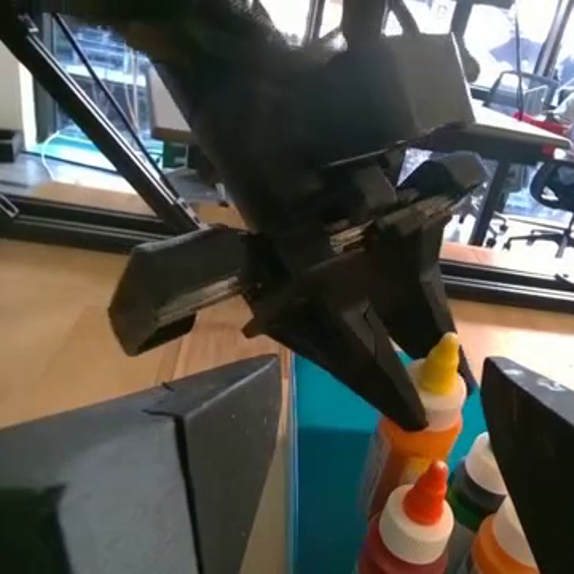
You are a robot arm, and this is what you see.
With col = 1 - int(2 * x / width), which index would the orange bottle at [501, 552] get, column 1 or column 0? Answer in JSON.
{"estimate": "column 0"}

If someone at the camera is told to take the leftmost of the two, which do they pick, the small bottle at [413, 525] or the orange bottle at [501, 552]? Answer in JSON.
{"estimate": "the small bottle"}

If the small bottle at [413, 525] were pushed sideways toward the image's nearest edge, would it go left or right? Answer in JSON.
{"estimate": "right"}

